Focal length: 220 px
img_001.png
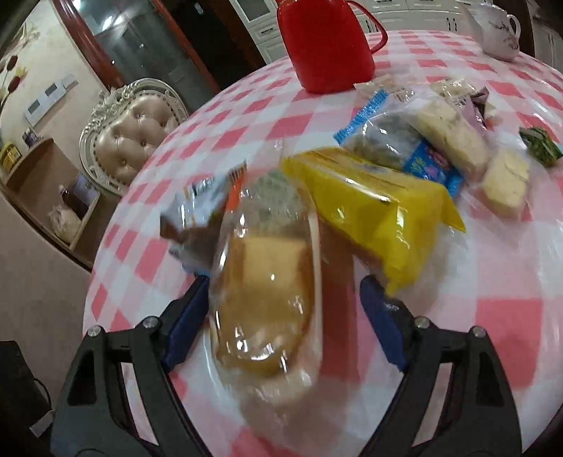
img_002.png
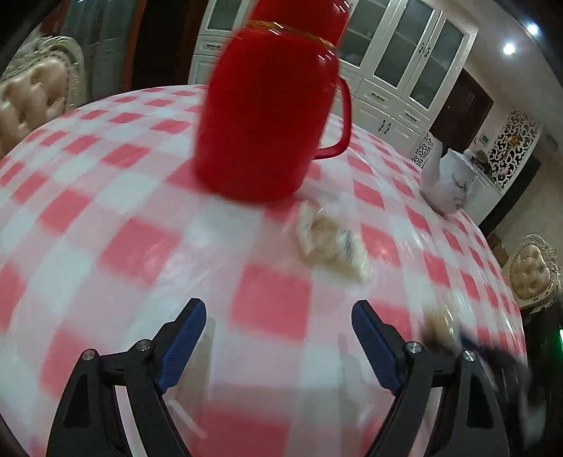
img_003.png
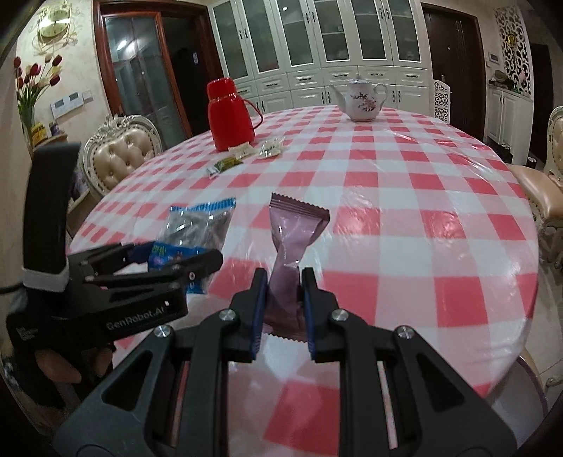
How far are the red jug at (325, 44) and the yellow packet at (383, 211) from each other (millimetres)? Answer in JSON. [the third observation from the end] {"estimate_mm": 286}
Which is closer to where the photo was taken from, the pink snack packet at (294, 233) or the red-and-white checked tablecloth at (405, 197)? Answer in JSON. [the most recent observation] {"estimate": "pink snack packet"}
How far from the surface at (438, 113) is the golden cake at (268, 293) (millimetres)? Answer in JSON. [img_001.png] {"estimate_mm": 158}
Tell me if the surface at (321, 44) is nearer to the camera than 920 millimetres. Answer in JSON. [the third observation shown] {"estimate": false}
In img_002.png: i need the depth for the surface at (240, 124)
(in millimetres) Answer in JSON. {"estimate_mm": 164}
